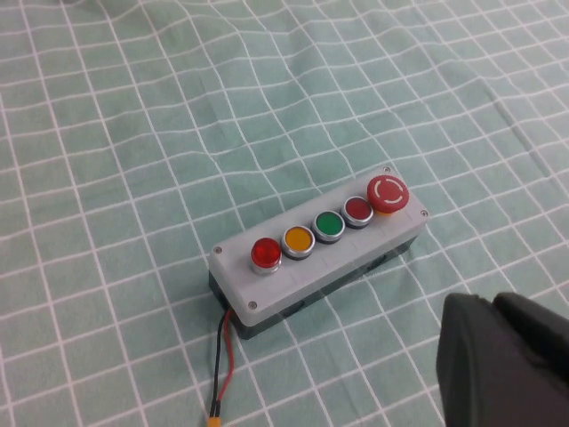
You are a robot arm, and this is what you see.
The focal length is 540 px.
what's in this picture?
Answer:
A grey control box with a row of red, orange and green round buttons sits on a pale green gridded cloth, with a dark gripper at the lower right.
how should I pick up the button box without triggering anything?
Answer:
grip its sides, avoid the buttons
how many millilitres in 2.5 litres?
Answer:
2.5 litres is 2500 millilitres.
Determine the distance from the white grid at (115, 159) to point (223, 355). In inches, please. Roughly is fine. Tell me briefly.
Answer:
Just about 10 inches.
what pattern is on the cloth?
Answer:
white grid lines
